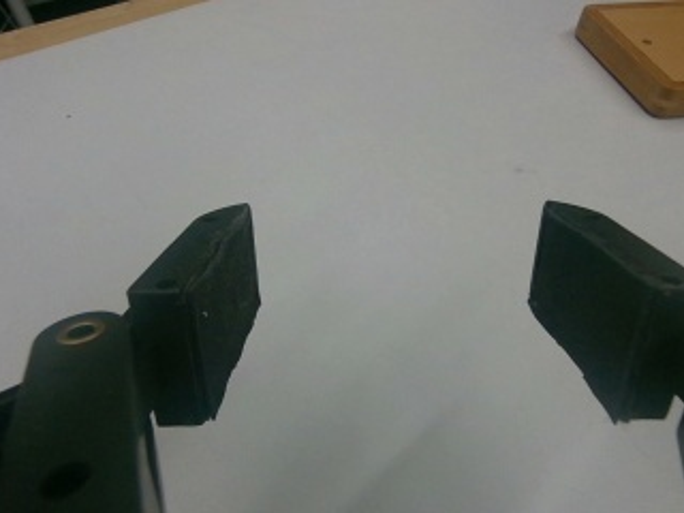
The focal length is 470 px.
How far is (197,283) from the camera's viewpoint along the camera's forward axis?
0.253 feet

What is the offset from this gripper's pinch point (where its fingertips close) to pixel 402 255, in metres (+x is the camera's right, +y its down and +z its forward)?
(0.017, 0.004, 0.102)

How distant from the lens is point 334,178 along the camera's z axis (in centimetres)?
24.7

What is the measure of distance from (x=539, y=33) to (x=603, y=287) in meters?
0.35

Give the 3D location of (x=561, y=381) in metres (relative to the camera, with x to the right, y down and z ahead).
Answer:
(0.081, 0.046, 0.167)

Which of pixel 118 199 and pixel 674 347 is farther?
pixel 118 199

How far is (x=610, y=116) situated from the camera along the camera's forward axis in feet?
0.94

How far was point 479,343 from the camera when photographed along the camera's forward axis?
179 millimetres

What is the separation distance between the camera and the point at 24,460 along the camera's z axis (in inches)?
2.11

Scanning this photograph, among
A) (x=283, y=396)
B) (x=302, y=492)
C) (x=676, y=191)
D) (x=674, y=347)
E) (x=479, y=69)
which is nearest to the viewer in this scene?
(x=674, y=347)

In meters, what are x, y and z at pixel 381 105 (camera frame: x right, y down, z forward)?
(0.026, -0.096, 0.294)

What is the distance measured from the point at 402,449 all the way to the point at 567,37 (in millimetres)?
352

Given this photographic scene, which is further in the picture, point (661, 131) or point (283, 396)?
point (661, 131)

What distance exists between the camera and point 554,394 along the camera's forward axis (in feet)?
0.54

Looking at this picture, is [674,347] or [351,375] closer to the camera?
[674,347]

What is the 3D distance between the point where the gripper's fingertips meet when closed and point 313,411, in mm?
83

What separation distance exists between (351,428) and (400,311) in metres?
0.05

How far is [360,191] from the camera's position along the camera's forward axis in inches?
9.43

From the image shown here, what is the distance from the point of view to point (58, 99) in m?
0.30

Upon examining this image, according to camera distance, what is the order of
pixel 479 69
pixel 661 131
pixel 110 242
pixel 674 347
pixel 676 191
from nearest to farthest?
1. pixel 674 347
2. pixel 110 242
3. pixel 676 191
4. pixel 661 131
5. pixel 479 69

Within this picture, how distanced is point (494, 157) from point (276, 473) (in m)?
0.20

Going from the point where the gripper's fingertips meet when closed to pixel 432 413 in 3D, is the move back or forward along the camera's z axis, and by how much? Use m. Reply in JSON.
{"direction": "forward", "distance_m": 0.053}

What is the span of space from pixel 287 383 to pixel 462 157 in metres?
0.16

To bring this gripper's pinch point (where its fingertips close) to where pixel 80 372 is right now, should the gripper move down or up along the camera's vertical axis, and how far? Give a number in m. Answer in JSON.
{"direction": "down", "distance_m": 0.021}

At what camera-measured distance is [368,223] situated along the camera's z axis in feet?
0.73

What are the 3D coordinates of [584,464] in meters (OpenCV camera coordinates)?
(0.080, 0.069, 0.147)

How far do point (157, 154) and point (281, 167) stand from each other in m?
0.07
